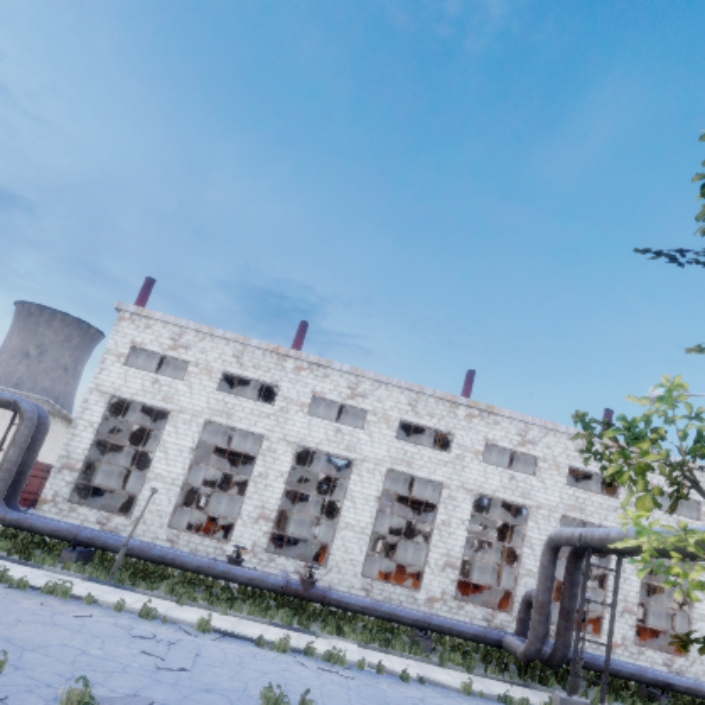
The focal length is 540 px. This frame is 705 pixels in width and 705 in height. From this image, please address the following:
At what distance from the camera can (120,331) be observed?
2744cm

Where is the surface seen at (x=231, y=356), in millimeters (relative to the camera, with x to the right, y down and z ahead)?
(-5814, 373, 27327)

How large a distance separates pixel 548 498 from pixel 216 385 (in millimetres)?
17334

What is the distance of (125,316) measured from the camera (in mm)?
27691

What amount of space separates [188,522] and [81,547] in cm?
1618

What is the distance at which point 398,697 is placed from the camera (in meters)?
12.5

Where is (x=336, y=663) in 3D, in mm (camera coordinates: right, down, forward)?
(-390, 8506, 14212)

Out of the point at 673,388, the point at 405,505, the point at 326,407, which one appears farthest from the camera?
the point at 405,505

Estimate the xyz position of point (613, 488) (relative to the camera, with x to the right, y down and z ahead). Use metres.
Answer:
(18.73, 9.86, 36.55)

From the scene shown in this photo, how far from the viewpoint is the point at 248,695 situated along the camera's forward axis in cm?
1028

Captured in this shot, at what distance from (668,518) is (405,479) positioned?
70.6ft

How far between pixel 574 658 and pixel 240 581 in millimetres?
11825

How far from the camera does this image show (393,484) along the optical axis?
140 feet

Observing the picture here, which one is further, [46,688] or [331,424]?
[331,424]

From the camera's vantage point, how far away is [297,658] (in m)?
13.7

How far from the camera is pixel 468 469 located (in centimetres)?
2610

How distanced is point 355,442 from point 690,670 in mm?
19410

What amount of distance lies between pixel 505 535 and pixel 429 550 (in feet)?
68.2

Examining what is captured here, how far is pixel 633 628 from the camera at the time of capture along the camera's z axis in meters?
24.0

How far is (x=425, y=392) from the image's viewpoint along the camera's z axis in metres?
27.0

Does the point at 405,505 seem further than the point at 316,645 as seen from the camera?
Yes

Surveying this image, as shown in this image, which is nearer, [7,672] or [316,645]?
[7,672]

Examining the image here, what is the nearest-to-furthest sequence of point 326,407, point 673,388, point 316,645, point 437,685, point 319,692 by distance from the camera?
point 673,388, point 319,692, point 437,685, point 316,645, point 326,407
